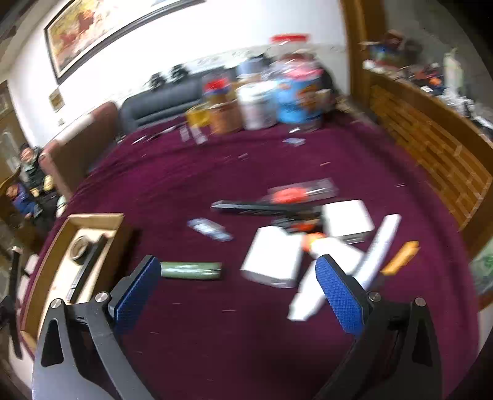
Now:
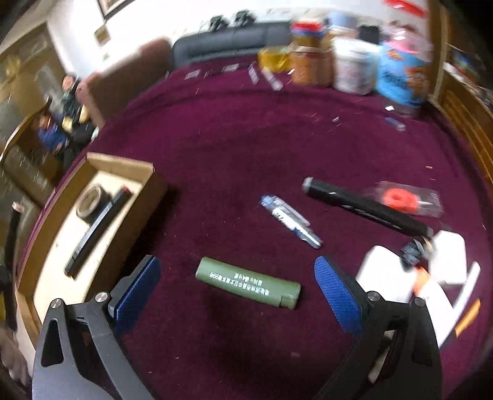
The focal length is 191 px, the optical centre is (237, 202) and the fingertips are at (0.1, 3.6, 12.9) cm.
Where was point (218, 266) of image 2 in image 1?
[171, 264]
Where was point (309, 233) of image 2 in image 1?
[224, 233]
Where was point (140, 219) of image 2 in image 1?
[117, 252]
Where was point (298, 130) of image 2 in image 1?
[216, 171]
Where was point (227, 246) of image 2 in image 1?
[176, 254]
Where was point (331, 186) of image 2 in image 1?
[236, 202]
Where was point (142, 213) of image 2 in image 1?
[118, 248]
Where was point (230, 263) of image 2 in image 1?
[179, 263]
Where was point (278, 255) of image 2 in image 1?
[204, 251]
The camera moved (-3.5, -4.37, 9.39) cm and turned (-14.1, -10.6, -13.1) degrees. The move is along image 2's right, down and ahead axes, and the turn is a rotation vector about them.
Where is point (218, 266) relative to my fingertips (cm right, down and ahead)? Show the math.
Same point in image 1: (171, 264)
Lens distortion: small
With the camera's turn undone = (171, 264) rotated by (14.1, 10.6, 13.1) degrees = (204, 202)
Shift in y = 202 - 266 = -64 px
Pixels from centre = 202 - 202 = 0 px
Depth = (focal length * move down - pixels from centre * move ahead) / shift = (191 * (-4.37) - 0 * 9.39) / (-64) = (-834.67 - 0) / (-64) = -834.67 / (-64) = 13.0 cm
Right of the camera ≈ -1.3 cm
Down from the camera ≈ 4.6 cm
From the fingertips = (right, down, depth) - fingertips = (-1.3, 4.6, 13.0) - (0.1, 3.6, 12.9) = (-1.4, 1.0, 0.1) cm
Would closing now pinch that exact spot? yes
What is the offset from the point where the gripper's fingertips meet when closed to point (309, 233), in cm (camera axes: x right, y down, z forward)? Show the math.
Same point in image 1: (224, 233)
Lens distortion: too large to triangulate
Estimated depth ≈ 14.2 cm
Right of the camera ≈ 5.8 cm
Down from the camera ≈ 2.5 cm
From the fingertips = (right, down, depth) - fingertips = (5.8, 2.5, 14.2) - (0.1, 3.6, 12.9) = (5.7, -1.1, 1.3) cm
Would closing now pinch that exact spot? no
